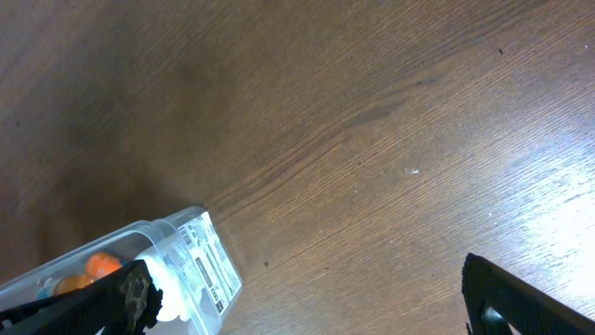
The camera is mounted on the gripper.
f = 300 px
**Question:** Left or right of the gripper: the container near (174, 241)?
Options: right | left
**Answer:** left

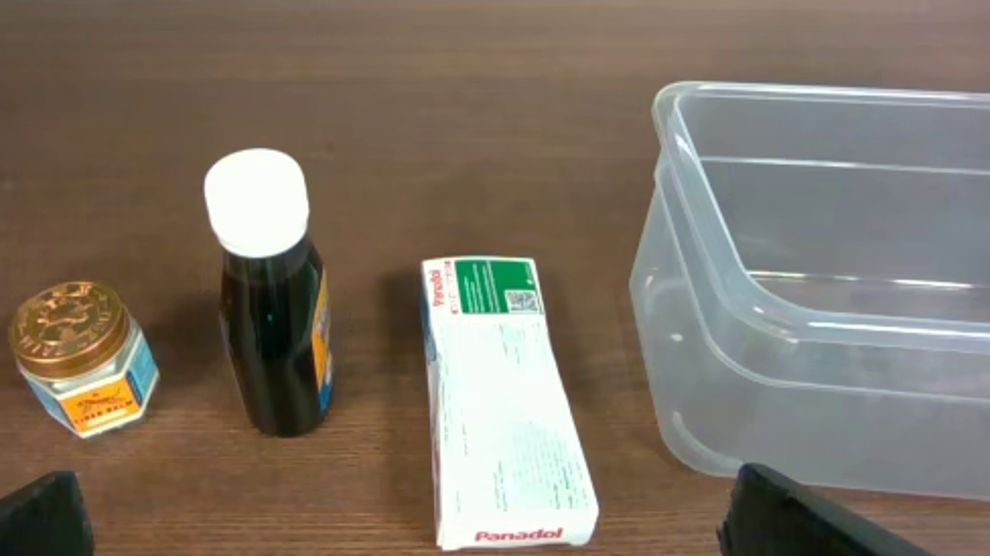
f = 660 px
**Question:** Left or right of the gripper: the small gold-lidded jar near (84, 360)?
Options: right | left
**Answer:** left

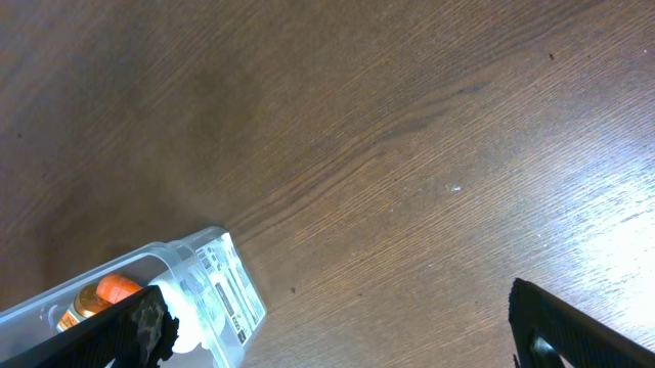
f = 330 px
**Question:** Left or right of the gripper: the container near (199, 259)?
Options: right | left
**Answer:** left

